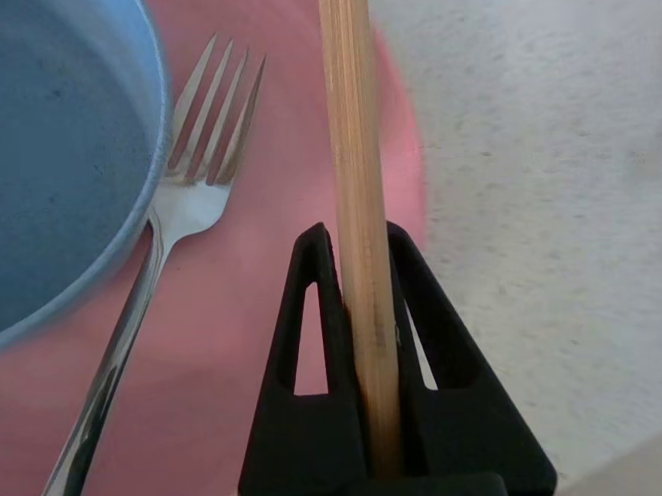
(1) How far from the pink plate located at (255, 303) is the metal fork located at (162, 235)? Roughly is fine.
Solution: Roughly 4 cm.
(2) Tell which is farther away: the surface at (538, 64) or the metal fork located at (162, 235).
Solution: The surface at (538, 64).
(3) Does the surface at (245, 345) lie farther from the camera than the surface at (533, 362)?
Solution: No.
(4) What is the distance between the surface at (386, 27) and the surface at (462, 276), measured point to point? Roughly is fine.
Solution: Roughly 11 cm.
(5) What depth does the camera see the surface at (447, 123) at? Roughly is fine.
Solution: Roughly 22 cm.
